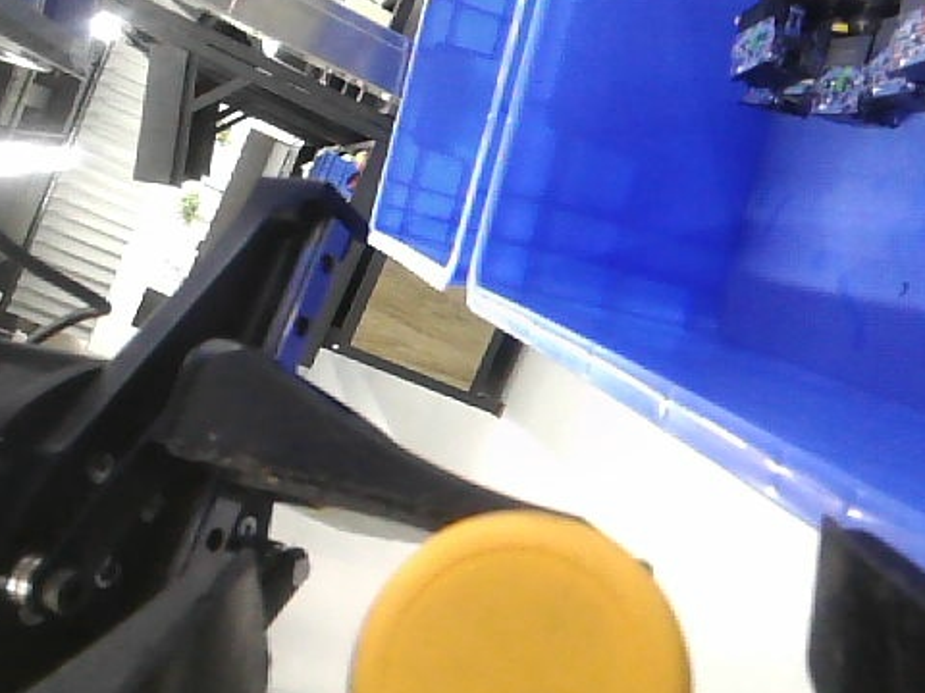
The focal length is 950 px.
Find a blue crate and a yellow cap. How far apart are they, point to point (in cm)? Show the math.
Blue crate: pixel (885, 320), depth ≈ 45.0 cm
Yellow cap: pixel (521, 682), depth ≈ 10.6 cm
Difference across the image ≈ 18.1 cm
Depth difference = 45.0 − 10.6 = 34.4 cm
Total distance = √(difference across the image² + depth difference²) = √(18.1² + 34.4²) = 38.9 cm
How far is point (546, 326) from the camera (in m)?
0.421
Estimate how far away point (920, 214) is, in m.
0.445
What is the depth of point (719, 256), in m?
0.585
